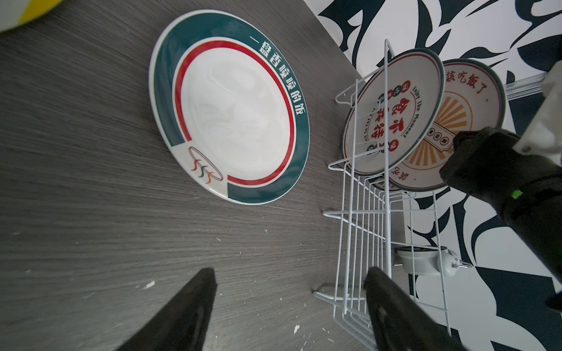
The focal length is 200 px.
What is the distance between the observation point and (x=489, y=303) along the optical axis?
529 mm

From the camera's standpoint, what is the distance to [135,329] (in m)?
0.144

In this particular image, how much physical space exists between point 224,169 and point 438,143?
30.7cm

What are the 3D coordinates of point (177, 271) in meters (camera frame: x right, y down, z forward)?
(-0.094, 0.083, 0.169)

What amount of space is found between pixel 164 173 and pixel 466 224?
0.789 m

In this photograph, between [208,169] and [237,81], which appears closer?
[208,169]

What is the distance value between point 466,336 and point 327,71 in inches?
30.21

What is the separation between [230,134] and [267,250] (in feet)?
0.455

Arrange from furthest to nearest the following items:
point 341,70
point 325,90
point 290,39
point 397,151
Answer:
1. point 341,70
2. point 325,90
3. point 290,39
4. point 397,151

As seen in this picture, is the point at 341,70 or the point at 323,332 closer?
the point at 323,332

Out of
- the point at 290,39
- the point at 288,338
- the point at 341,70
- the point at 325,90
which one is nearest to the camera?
the point at 288,338

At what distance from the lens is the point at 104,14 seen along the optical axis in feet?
0.515

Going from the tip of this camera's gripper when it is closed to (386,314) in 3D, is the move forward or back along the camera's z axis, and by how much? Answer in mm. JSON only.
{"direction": "back", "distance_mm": 26}

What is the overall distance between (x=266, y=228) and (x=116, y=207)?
0.490 ft

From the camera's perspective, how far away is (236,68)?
0.773 feet

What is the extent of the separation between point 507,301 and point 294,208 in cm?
66.4

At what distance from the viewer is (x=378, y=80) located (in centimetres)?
37.0

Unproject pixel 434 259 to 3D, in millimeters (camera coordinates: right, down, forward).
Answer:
(351, 203, 467)

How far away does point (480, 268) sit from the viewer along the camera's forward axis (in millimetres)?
554

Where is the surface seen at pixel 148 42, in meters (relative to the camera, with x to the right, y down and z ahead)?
(-0.126, -0.109, 0.179)

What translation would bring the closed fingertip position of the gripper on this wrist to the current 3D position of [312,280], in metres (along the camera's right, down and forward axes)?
(0.040, 0.107, 0.201)

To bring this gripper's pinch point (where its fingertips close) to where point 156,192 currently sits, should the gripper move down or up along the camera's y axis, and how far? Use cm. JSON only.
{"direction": "up", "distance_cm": 3.1}

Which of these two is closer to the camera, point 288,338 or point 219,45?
point 219,45

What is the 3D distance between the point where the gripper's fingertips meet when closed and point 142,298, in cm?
13.0

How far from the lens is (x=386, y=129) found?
10.98 inches

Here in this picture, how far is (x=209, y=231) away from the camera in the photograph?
0.641 ft

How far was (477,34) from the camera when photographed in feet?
1.545
